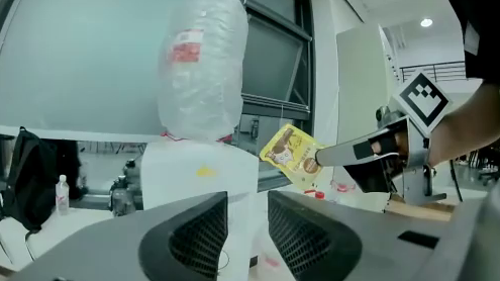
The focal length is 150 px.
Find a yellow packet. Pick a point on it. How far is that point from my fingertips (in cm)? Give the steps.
Where the fingertips would meet: at (260, 189), depth ≈ 11.0 cm
Yellow packet: at (292, 150), depth ≈ 23.0 cm
Ahead = object depth - fingertip depth = 23.0 - 11.0 = 12.0 cm
Right of the fingertips ≈ 5.8 cm
Down from the fingertips ≈ -0.6 cm
Distance = sqrt(ahead^2 + right^2 + down^2) = sqrt(12.0^2 + 5.8^2 + (-0.6)^2) = 13.3 cm
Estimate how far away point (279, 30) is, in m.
1.437
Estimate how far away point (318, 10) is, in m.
1.541
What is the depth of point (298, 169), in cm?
21.2
